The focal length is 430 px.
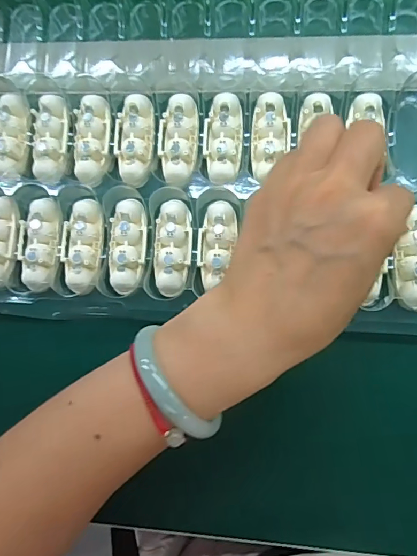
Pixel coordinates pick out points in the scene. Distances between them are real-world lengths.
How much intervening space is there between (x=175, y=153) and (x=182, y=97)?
4.0cm

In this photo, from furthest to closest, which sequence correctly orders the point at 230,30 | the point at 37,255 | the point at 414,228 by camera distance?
the point at 230,30
the point at 37,255
the point at 414,228

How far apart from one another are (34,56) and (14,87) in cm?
3.1

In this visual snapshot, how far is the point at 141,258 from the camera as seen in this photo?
28.9cm

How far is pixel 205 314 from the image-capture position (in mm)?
195

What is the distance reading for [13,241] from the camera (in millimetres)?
301

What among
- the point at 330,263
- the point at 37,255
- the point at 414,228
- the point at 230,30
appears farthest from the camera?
the point at 230,30

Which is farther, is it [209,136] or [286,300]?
[209,136]

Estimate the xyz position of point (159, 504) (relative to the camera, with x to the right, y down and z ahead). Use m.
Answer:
(-0.030, 0.137, 0.260)

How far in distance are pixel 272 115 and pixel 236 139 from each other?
28 millimetres

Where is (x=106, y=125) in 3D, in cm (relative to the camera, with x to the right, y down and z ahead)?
(-7.1, -10.6, 30.1)

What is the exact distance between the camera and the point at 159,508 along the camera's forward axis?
0.852ft

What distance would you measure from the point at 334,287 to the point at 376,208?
3.7cm

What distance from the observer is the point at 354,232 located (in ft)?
0.58

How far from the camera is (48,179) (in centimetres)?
30.4

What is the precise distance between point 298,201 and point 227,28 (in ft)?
0.70

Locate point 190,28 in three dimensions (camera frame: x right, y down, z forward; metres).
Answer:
(-0.014, -0.190, 0.327)

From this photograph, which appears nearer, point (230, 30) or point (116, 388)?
point (116, 388)

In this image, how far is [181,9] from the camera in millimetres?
319

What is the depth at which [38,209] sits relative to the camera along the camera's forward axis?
29.4 centimetres

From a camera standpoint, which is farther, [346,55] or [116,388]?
[346,55]

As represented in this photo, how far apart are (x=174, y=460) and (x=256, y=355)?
0.13m

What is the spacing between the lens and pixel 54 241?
11.77 inches
